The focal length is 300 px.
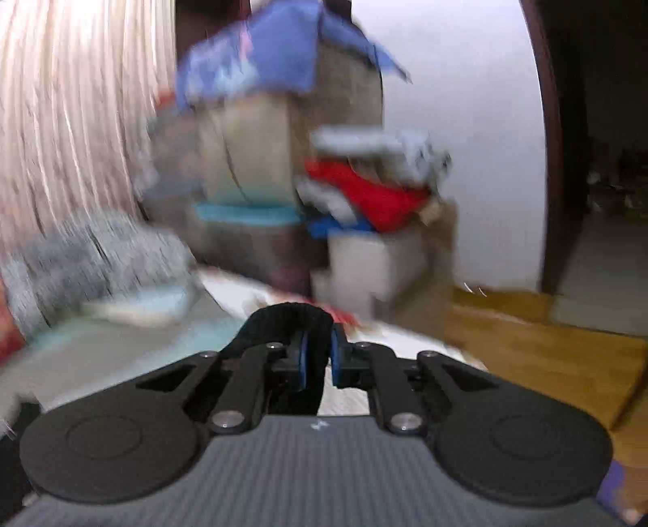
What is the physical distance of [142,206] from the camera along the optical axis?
1154 mm

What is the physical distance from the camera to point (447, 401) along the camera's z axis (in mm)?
61

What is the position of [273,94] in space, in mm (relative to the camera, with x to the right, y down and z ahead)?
(-83, -327, 527)

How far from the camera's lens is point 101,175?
3.340ft

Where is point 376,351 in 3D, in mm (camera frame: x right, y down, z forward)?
(20, 29, 93)

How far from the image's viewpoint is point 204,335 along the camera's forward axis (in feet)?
1.337

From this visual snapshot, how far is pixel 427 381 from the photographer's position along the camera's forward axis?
0.075 meters

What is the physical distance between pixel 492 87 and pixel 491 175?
39.9 cm

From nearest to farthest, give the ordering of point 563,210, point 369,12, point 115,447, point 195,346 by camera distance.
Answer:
point 115,447 < point 195,346 < point 563,210 < point 369,12

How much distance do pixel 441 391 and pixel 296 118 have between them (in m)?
0.557

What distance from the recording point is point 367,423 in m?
0.055

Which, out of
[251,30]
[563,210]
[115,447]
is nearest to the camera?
[115,447]

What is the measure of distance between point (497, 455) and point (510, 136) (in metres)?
1.371

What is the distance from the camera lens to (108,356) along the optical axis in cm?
40.1

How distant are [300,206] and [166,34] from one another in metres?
1.483

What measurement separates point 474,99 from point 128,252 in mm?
1399

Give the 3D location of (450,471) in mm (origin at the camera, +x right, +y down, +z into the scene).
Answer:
(23, 37, 39)

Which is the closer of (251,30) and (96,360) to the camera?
(96,360)

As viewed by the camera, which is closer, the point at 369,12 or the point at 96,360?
the point at 96,360

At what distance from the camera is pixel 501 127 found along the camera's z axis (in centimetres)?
102.0

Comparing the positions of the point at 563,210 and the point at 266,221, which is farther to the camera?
the point at 563,210

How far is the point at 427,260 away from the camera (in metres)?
0.507

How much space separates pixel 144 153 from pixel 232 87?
32.29 inches
